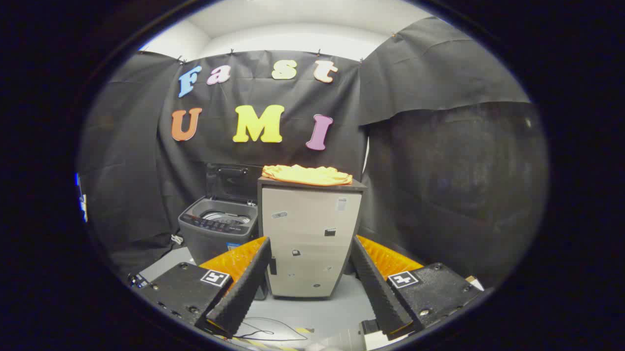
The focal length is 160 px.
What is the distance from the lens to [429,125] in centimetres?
52.3

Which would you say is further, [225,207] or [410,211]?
[225,207]

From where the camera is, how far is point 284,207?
54.0 centimetres

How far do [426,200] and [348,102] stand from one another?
95.6 cm

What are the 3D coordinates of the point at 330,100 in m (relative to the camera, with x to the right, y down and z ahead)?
(0.132, -0.644, 1.066)

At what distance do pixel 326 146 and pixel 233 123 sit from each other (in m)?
0.72

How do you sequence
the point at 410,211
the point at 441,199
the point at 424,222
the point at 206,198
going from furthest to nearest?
1. the point at 206,198
2. the point at 410,211
3. the point at 424,222
4. the point at 441,199

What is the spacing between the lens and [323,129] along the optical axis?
43.94 inches

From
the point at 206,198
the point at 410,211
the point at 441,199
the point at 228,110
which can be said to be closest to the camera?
the point at 441,199

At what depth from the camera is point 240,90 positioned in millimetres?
942

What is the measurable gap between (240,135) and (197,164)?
0.45 meters

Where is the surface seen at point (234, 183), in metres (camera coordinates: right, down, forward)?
(-0.421, 0.049, 0.782)

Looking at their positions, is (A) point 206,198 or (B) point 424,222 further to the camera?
(A) point 206,198

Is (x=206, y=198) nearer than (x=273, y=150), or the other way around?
(x=206, y=198)

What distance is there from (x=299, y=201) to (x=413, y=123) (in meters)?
0.67

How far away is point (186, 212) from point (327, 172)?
74.3 cm

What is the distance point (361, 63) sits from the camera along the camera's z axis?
969mm

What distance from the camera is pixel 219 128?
986 mm

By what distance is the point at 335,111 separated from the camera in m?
1.10

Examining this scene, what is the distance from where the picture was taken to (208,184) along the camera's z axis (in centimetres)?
77.3

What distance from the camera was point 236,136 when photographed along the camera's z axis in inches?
40.17

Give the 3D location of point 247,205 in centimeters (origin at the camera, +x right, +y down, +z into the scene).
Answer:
(-35.7, 18.7, 80.9)

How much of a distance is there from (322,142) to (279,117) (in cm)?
37.6
